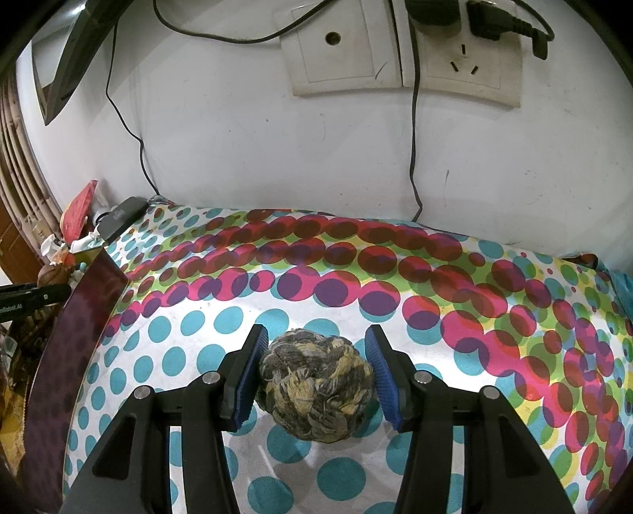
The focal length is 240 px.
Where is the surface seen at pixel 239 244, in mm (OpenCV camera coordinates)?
(-74, -23, 228)

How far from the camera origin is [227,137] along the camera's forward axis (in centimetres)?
21.3

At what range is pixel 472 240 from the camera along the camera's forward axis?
174 mm

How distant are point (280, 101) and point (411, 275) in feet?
0.572

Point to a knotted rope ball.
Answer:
(317,390)

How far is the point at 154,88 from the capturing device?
185 mm

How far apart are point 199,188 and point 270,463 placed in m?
0.317

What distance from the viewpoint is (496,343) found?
0.114 metres

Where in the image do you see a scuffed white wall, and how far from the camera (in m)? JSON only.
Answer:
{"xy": [245, 150], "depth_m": 0.219}

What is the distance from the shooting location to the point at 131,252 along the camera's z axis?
10.75 inches

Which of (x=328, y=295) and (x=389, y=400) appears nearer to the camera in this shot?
(x=389, y=400)

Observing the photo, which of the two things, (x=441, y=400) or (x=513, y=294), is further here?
(x=513, y=294)

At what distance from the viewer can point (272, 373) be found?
3.37 inches

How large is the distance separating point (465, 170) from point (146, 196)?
1.626 feet

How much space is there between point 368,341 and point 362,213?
0.458ft

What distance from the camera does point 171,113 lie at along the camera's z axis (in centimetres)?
21.0

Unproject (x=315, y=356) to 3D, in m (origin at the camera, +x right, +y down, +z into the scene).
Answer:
(0.000, 0.033, 0.087)

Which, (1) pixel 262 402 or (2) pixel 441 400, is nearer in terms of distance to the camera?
(2) pixel 441 400

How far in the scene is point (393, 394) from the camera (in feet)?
0.231
